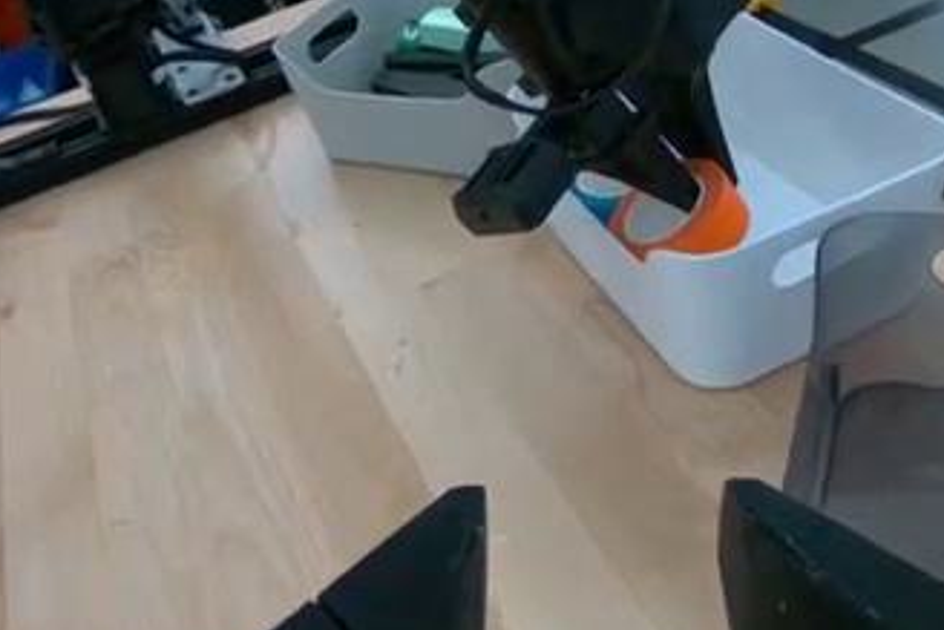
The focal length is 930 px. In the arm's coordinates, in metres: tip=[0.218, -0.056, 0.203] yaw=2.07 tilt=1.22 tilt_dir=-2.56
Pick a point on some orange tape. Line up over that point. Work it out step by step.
Orange tape: at (651, 225)
Spot straight below the gripper: below the picture
Gap right in the picture ≈ 0.021 m
Gap up in the picture ≈ 0.274 m
Picture right, in the arm's axes = (cos(yaw), sin(yaw)) = (cos(2.07), sin(2.07)) = (-0.479, 0.878)
Picture up, in the arm's axes = (-sin(yaw), cos(yaw)) = (-0.878, -0.479)
Move = gap right · picture right + gap up · picture up = 0.021 · (-0.479, 0.878) + 0.274 · (-0.878, -0.479) = (-0.251, -0.113) m
New position = tip + move = (0.218, -0.056) + (-0.251, -0.113) = (-0.033, -0.169) m
Distance to move = √((-0.251)² + (-0.113)²) = 0.275 m
Already lined up (within 0.02 m)? 0.275 ≥ 0.02, so no
